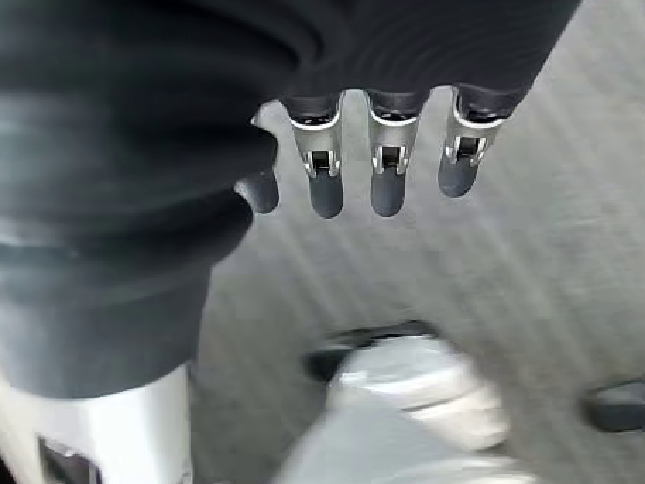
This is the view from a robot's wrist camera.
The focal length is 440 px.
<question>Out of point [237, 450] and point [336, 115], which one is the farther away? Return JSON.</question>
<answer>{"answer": "point [237, 450]"}</answer>
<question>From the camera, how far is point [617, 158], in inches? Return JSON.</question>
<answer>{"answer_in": 22}</answer>
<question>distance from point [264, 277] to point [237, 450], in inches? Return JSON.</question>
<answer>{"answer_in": 12}</answer>
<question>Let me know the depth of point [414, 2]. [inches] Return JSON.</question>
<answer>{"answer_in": 3}</answer>
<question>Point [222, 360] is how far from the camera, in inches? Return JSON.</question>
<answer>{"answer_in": 28}</answer>
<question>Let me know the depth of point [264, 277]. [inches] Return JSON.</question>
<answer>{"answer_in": 27}</answer>
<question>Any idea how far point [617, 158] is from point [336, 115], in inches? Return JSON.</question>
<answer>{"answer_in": 22}</answer>
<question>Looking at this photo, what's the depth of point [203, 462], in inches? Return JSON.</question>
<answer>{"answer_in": 29}</answer>
